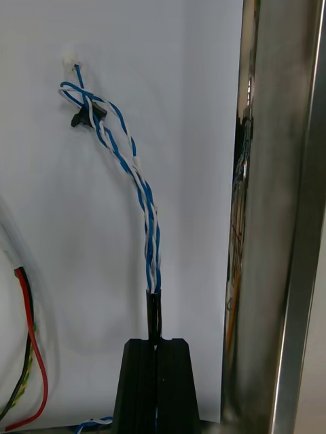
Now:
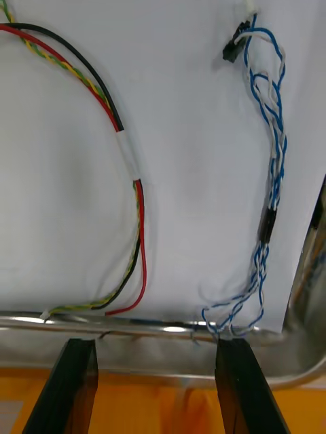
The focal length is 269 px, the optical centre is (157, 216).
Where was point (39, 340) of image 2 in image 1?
out of view
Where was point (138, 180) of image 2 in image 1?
[19, 268]
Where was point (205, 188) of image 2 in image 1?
[100, 269]
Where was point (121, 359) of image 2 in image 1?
out of view
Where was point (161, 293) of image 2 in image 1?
[70, 393]
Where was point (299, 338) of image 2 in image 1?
[236, 431]
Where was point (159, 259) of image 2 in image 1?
[61, 354]
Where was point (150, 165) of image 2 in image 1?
[32, 250]
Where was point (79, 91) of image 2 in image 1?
out of view
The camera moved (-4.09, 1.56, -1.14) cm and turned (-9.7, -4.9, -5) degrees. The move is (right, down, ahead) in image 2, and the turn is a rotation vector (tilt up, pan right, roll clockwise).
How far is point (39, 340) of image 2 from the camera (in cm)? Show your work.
Match in image 1: out of view, so can't triangulate
Estimated depth ≈ 15.8 cm
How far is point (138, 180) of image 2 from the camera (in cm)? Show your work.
Match in image 1: (19, 268)
Lens distortion: small
Corrected for the turn = (19, 268) rotated by (9.7, 4.9, 5) degrees = (47, 210)
Parallax in x = 47 - 138 = -91 px
Pixels from centre = 47 - 157 = -110 px
Depth = (focal length × move right - pixels from centre × move ahead) / parallax = (269 × (-4.09) - (-110) × (-1.14)) / (-91) = (-1100.21 - 125.4) / (-91) = -1225.61 / (-91) = 13.5 cm
